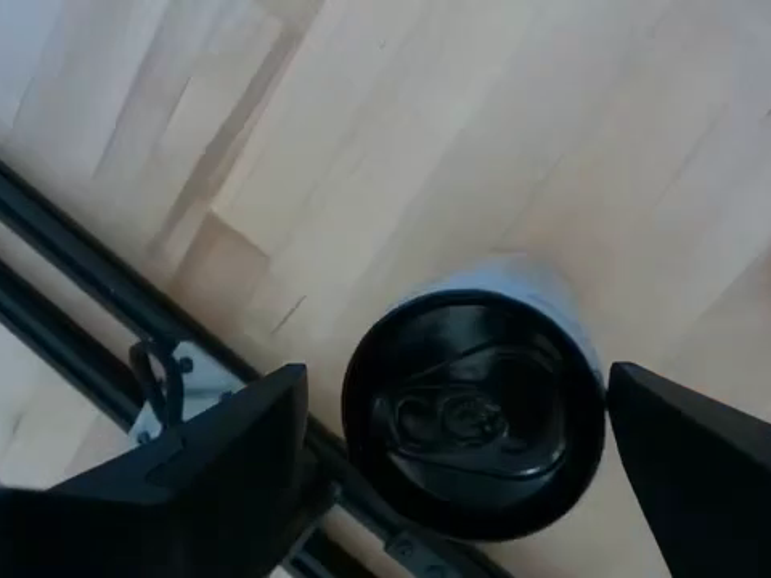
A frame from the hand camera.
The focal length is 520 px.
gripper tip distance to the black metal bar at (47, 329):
298 mm
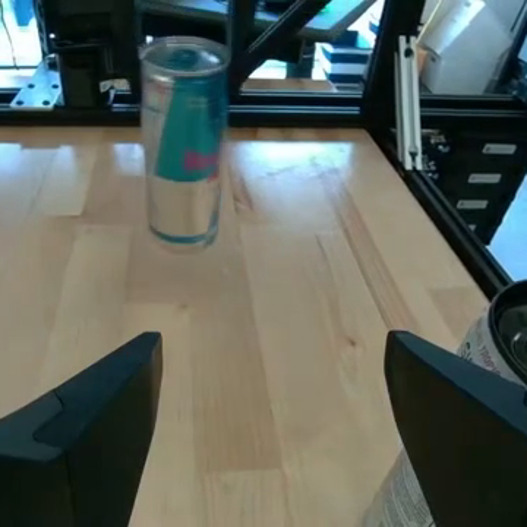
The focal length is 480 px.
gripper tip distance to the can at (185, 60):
210 mm
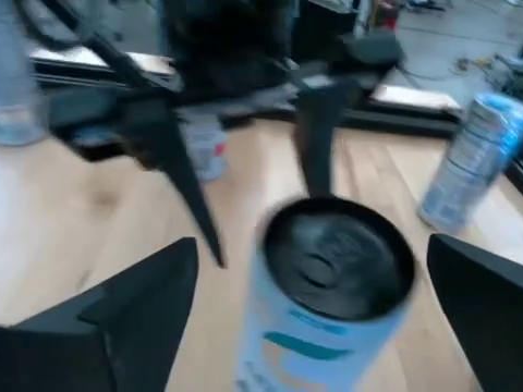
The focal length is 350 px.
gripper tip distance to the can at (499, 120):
281 mm
